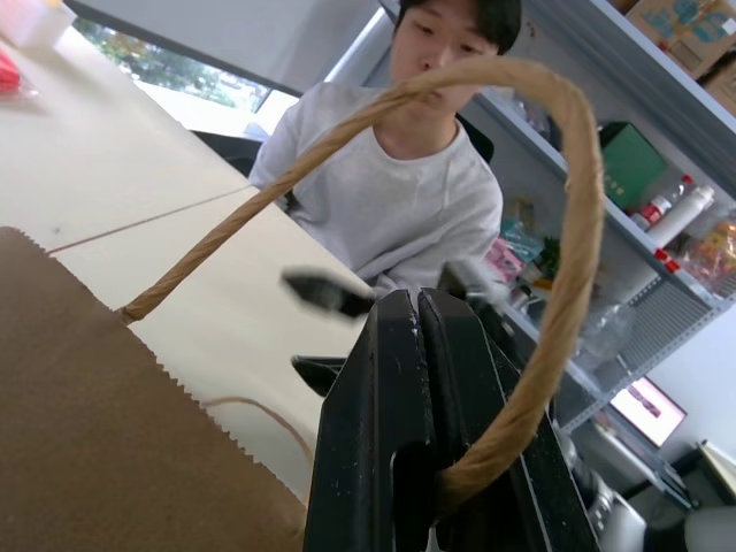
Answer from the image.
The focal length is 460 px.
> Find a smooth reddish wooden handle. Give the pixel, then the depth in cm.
The camera can't see the smooth reddish wooden handle from here.
